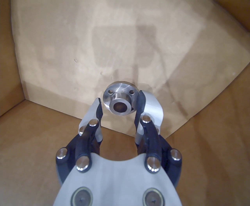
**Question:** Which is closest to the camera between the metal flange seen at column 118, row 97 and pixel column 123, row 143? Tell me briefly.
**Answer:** Looks like the metal flange seen at column 118, row 97.

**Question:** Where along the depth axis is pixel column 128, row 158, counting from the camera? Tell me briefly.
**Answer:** Pixel column 128, row 158 sits about 160 mm away.

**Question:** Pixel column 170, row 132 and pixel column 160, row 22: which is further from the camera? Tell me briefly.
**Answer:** Pixel column 170, row 132 is further.

